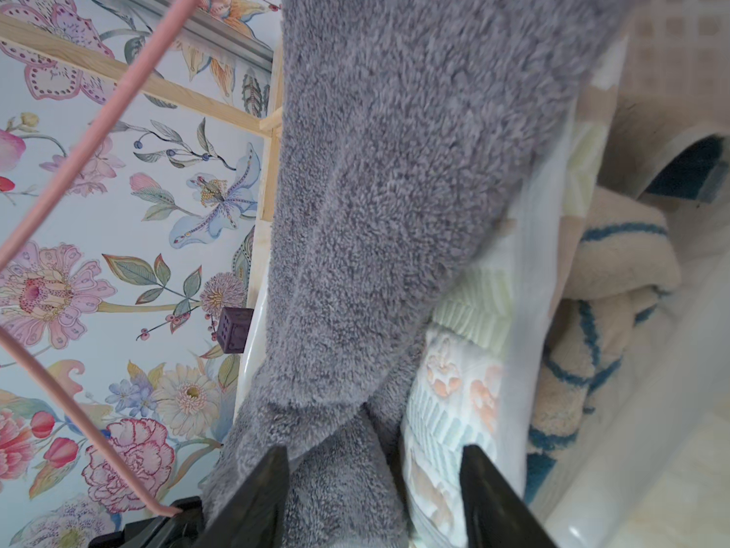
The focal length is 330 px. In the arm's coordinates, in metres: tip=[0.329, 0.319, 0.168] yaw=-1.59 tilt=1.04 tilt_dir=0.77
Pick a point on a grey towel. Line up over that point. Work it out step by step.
Grey towel: at (431, 92)
Where the gripper would land: (482, 439)
Gap right in the image ~ 0.026 m (measured parallel to the ground, though from here the point appears left of the landing spot)
Gap up in the image ~ 0.098 m
Image right, in the arm's axes = (cos(yaw), sin(yaw)) = (cos(-1.59), sin(-1.59)) = (-0.019, -1.000)
Image up, in the arm's axes = (-sin(yaw), cos(yaw)) = (1.000, -0.019)
Move = gap right * image right + gap up * image up = 0.026 * (-0.019, -1.000) + 0.098 * (1.000, -0.019) = (0.098, -0.028) m
Goal = tip + move = (0.329, 0.319) + (0.098, -0.028) = (0.427, 0.291) m
Distance to move = sqrt(0.098**2 + (-0.028)**2) = 0.102 m
Lined up to begin with (within 0.02 m)? 0.102 >= 0.02, so no
